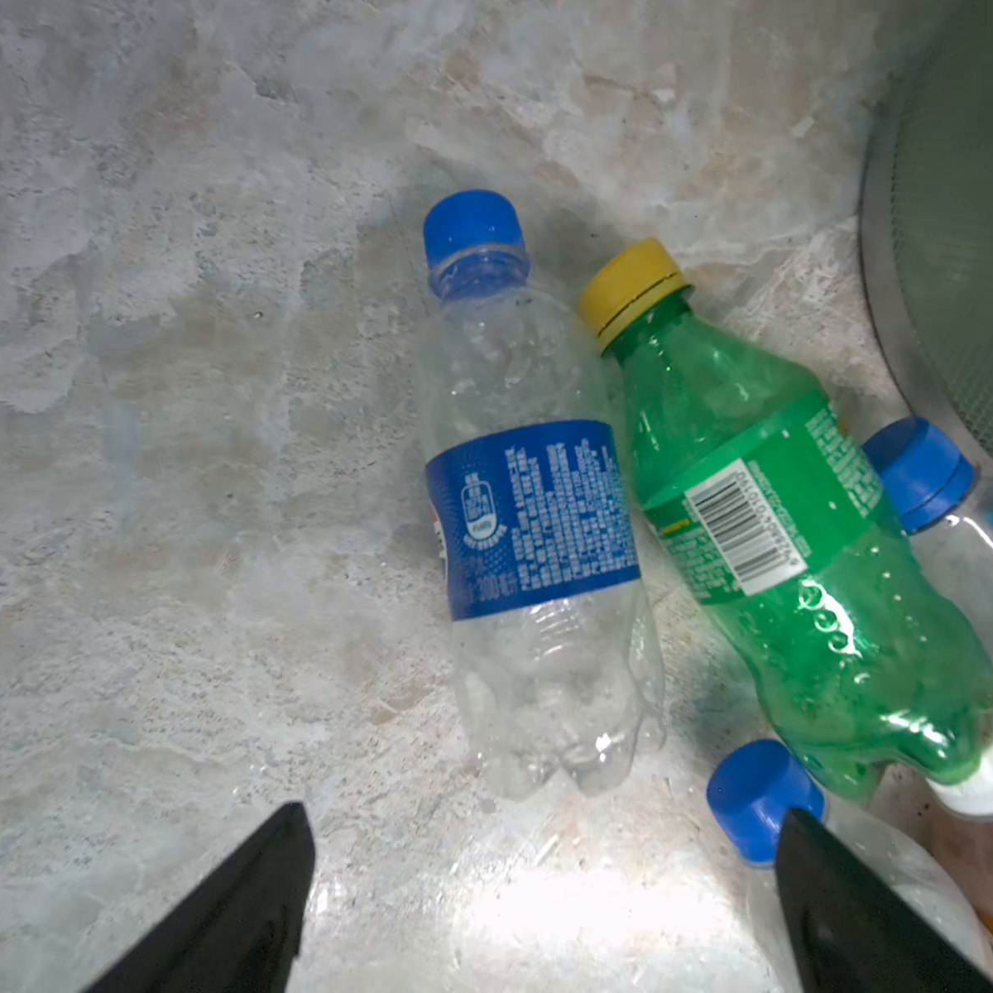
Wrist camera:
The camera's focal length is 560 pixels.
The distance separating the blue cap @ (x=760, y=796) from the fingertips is 0.093 m.
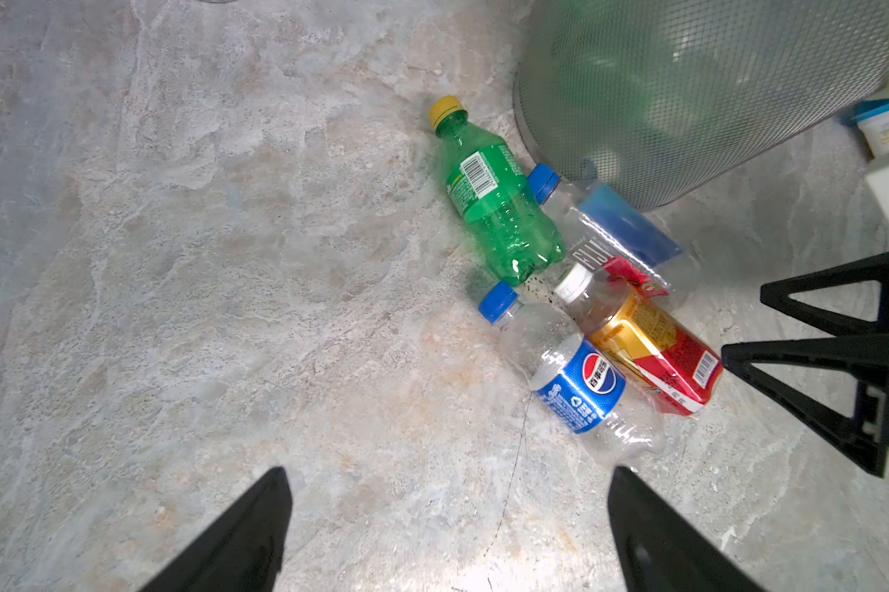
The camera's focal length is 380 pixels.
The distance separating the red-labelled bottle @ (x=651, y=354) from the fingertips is 0.237 m.
